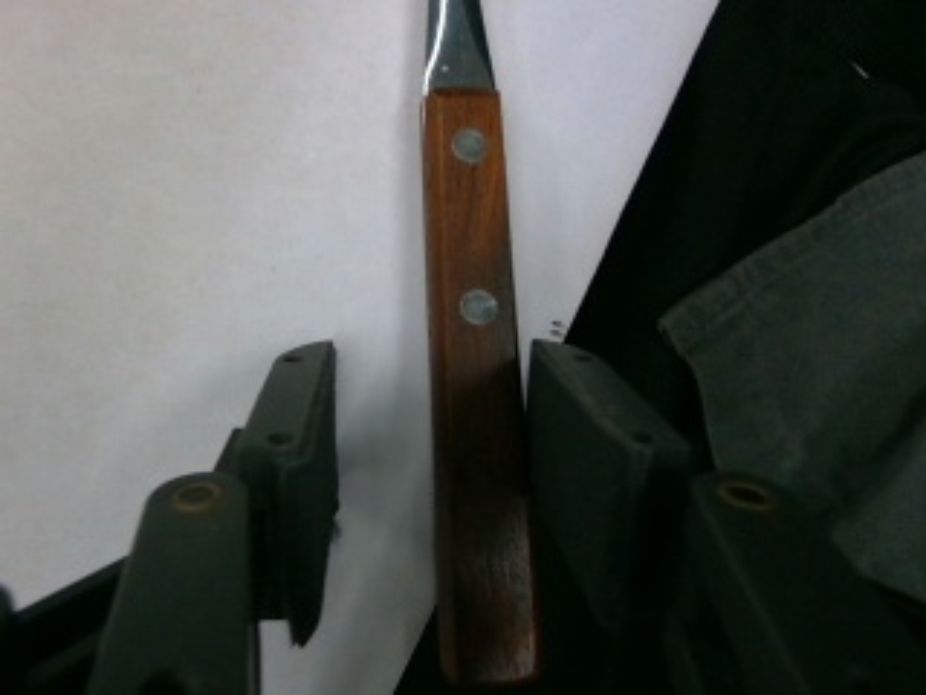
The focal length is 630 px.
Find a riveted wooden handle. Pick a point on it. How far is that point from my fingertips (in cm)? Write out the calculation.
Where the fingertips would meet: at (435, 389), depth ~ 11.4 cm
Riveted wooden handle: at (476, 403), depth ~ 9.6 cm
Ahead = object depth - fingertip depth = 9.6 - 11.4 = -1.8 cm
Right of the fingertips ~ 0.5 cm
Down from the fingertips ~ 0.1 cm
Distance = sqrt(ahead**2 + right**2 + down**2) = sqrt((-1.8)**2 + 0.5**2 + 0.1**2) = 1.9 cm
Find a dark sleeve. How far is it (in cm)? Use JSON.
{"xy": [837, 377], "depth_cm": 18.0}
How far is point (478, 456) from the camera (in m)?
0.094
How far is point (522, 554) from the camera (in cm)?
10.2
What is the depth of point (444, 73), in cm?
11.0
